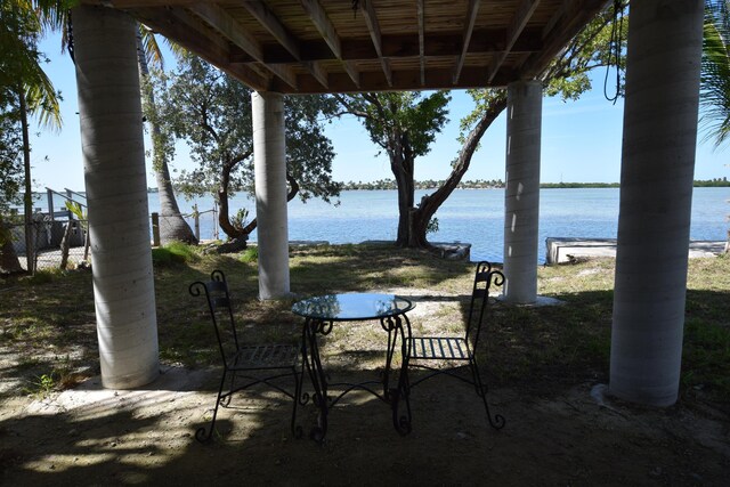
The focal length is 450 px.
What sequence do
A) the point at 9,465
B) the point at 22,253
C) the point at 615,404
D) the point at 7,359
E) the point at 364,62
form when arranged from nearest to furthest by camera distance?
the point at 9,465 → the point at 615,404 → the point at 7,359 → the point at 364,62 → the point at 22,253

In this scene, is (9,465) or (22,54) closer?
(9,465)

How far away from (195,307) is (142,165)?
3436 millimetres

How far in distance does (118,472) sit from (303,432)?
45.0 inches

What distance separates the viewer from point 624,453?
2807 millimetres

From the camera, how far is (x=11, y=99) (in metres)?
7.26

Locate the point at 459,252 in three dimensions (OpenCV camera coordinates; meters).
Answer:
(2.71, 0.26, 12.96)

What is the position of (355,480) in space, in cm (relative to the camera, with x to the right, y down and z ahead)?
(-6, 136, 258)

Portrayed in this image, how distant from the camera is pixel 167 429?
3.21 meters

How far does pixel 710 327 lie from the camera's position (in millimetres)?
5035

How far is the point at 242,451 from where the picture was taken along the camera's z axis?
115 inches

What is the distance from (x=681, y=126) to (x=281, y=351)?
3225mm

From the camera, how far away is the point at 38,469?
9.09ft

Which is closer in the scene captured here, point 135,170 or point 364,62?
point 135,170

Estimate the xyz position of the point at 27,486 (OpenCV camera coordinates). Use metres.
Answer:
(-1.94, 1.40, 2.59)

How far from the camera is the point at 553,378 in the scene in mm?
3977

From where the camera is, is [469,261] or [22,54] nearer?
[22,54]

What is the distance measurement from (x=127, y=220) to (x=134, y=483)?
205 centimetres

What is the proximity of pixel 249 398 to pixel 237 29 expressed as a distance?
3691 mm

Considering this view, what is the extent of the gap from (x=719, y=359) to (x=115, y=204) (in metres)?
5.49

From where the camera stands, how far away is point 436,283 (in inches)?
337

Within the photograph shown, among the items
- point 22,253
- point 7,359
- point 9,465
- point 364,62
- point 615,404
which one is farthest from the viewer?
point 22,253

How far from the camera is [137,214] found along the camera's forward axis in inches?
150
